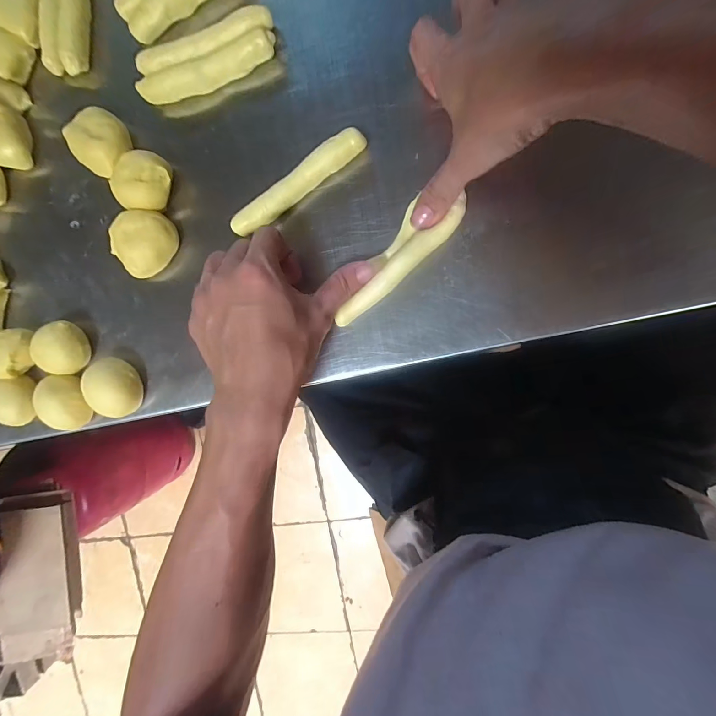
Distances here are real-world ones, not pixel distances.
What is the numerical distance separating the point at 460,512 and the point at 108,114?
441 mm

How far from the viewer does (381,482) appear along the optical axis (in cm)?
48.8

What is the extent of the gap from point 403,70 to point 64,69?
264 millimetres

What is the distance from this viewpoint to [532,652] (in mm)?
200

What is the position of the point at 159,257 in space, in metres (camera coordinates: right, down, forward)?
(-0.153, -0.078, 0.279)

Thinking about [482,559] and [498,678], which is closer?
[498,678]

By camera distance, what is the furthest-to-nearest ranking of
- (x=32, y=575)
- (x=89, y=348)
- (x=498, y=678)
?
(x=32, y=575), (x=89, y=348), (x=498, y=678)

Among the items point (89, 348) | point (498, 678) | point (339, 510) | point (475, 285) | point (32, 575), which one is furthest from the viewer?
point (339, 510)

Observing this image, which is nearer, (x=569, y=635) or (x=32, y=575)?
(x=569, y=635)

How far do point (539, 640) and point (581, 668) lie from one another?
0.02 metres

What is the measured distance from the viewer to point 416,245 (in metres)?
0.25

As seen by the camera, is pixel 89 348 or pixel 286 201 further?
pixel 89 348

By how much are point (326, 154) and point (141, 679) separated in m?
0.34

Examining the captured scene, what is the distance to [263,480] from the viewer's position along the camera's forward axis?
8.68 inches

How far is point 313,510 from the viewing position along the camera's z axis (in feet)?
4.01

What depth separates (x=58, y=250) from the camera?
310 millimetres

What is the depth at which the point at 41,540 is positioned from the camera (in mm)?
680

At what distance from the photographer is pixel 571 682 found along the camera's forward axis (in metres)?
0.18

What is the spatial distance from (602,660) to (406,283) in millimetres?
239

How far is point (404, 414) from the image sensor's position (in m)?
0.47

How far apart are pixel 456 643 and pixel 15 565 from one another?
0.88 m

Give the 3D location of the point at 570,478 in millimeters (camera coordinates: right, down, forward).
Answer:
(213, 121, 361)

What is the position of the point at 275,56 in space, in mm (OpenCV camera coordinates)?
(-59, -217, 259)
